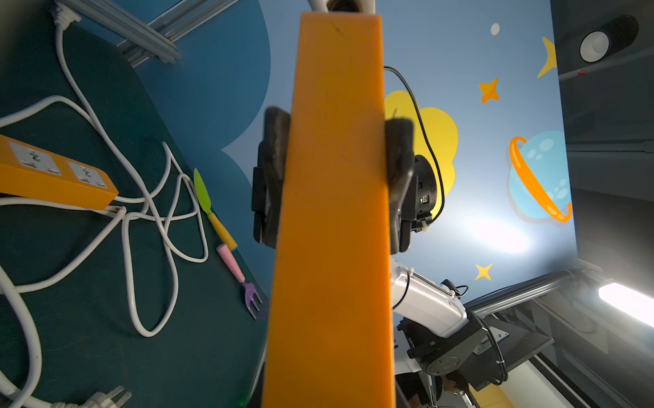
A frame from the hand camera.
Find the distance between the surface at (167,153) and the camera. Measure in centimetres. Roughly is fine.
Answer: The camera is 46cm from the surface at (167,153).
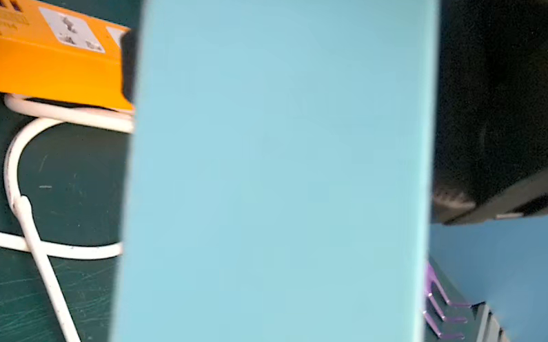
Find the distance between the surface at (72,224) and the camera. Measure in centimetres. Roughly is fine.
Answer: The camera is 27cm from the surface at (72,224).
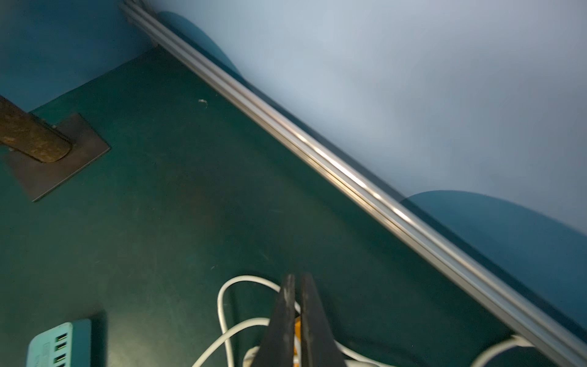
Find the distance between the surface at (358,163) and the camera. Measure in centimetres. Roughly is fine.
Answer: The camera is 38cm from the surface at (358,163).
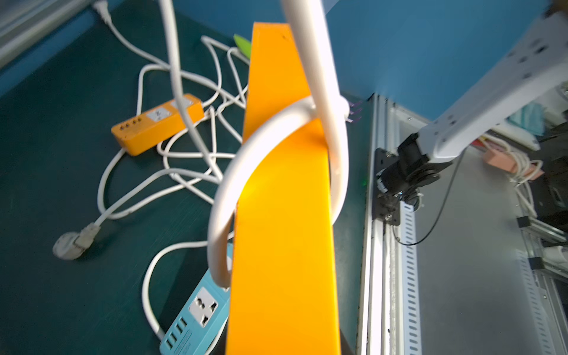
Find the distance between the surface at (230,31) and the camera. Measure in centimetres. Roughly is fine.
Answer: The camera is 53cm from the surface at (230,31).
